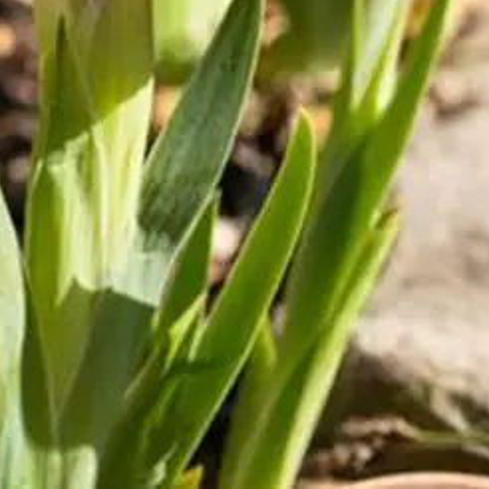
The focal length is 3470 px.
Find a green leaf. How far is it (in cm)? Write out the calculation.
Location: (189, 269)
Edges: (165, 326), (217, 201)
Apparent span = √((217 - 165)² + (326 - 201)²) = 135 px
True span ≈ 2.7 cm
Depth = focal length × true span / apparent span = 3470 × 2.7 / 135 = 69.4 cm
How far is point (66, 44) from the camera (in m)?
0.62
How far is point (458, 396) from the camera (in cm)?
82.5
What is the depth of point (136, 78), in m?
0.63
